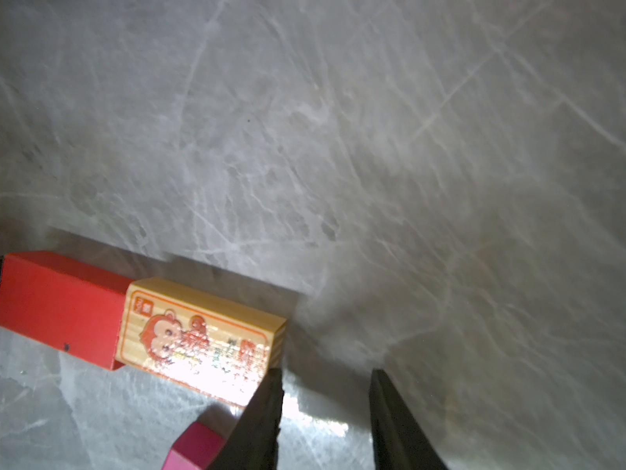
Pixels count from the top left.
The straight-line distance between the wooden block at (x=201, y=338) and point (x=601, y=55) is 6.5 in.
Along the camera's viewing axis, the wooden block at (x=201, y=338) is 3.9 in out.
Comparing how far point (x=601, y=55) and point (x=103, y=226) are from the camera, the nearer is point (x=601, y=55).
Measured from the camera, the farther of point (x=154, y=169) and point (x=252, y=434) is point (x=154, y=169).
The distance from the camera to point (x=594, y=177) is 3.3 in.
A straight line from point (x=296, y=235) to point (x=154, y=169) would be 2.7 in long.
